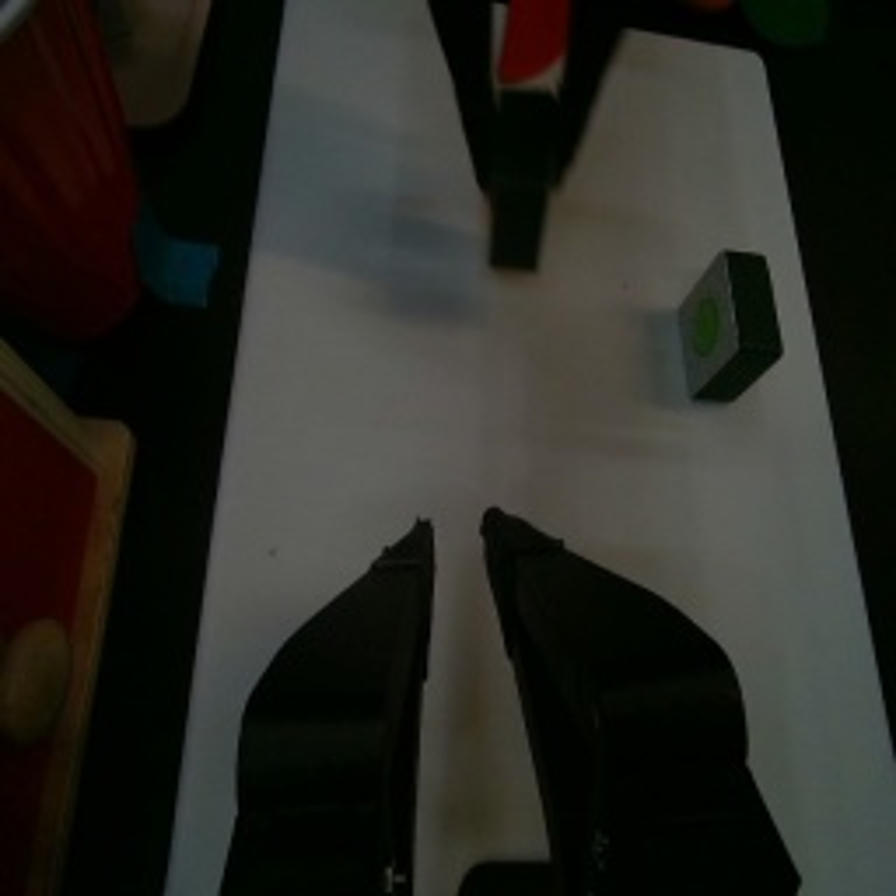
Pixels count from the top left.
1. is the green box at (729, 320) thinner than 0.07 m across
Yep.
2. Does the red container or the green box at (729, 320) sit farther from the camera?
green box
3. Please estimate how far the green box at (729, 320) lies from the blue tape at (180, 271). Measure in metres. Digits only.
0.222
